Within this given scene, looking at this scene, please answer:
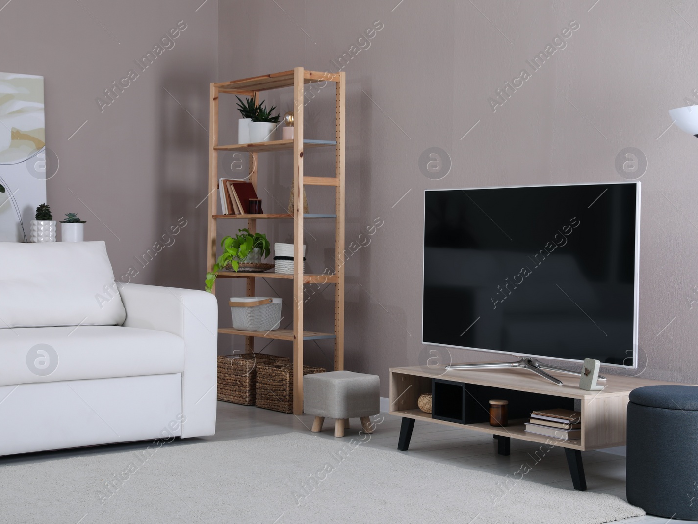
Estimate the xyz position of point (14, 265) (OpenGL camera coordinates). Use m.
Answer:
(-1.53, -0.02, -3.77)

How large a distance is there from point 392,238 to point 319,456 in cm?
147

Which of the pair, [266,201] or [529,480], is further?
[266,201]

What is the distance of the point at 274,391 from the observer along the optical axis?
14.5 feet

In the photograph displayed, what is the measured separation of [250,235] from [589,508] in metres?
2.72

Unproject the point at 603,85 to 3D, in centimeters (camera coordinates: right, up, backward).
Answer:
(104, 72, -341)

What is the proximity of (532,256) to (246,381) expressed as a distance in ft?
6.64

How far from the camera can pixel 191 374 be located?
11.7 ft

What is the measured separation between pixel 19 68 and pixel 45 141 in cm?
44

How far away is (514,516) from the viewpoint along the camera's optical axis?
249cm

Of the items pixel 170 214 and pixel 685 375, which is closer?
pixel 685 375

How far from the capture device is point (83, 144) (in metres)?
5.02

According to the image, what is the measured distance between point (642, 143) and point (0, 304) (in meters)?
2.78

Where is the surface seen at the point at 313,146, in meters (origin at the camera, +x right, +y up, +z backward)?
(-0.20, 0.67, -4.79)

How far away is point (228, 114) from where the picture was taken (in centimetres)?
548

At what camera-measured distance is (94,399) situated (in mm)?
3323

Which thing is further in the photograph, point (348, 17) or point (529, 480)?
point (348, 17)

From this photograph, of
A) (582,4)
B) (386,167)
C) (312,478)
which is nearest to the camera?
(312,478)

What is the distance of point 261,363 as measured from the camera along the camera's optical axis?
4.66 m

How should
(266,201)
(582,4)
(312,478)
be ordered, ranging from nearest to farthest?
(312,478)
(582,4)
(266,201)

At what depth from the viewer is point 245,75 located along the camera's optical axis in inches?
212

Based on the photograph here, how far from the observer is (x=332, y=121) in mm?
4733

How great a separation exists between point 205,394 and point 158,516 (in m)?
1.12
